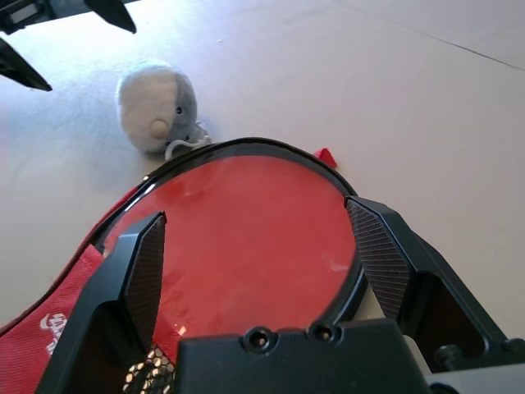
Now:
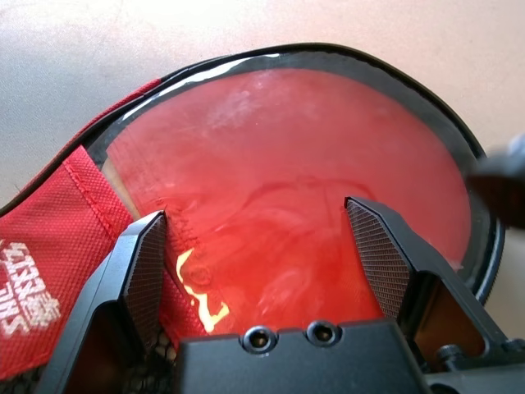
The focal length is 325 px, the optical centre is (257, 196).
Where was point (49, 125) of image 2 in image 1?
[67, 237]
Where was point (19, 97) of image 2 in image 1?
[45, 223]
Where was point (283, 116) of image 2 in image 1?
[221, 195]
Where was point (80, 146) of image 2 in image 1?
[90, 244]
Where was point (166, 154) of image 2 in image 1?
hidden
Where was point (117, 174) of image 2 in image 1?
hidden
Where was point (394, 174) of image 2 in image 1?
[298, 215]
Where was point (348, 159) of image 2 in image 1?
[267, 213]
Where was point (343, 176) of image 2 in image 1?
[265, 224]
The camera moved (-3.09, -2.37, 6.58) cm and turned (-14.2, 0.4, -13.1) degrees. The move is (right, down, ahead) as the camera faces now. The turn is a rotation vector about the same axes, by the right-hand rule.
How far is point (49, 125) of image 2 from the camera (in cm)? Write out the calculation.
Match in image 1: (67, 237)
Lens distortion: small
Without the rotation = (67, 237) rotated by (14.2, -0.4, 13.1) degrees = (66, 111)
Parallax in x = 66 - 49 = 17 px
Pixels from centre = 66 - 257 = -191 px
Depth = (focal length × move right - pixels from centre × move ahead) / parallax = (325 × (-3.09) - (-191) × 6.58) / 17 = (-1004.25 - (-1256.78)) / 17 = 252.53 / 17 = 14.9 cm
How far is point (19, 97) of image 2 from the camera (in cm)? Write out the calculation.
Match in image 1: (45, 223)
Lens distortion: small
Without the rotation = (45, 223) rotated by (14.2, -0.4, 13.1) degrees = (44, 91)
Parallax in x = 44 - 19 = 25 px
Pixels from centre = 44 - 257 = -213 px
Depth = (focal length × move right - pixels from centre × move ahead) / parallax = (325 × (-3.09) - (-213) × 6.58) / 25 = (-1004.25 - (-1401.54)) / 25 = 397.29 / 25 = 15.9 cm
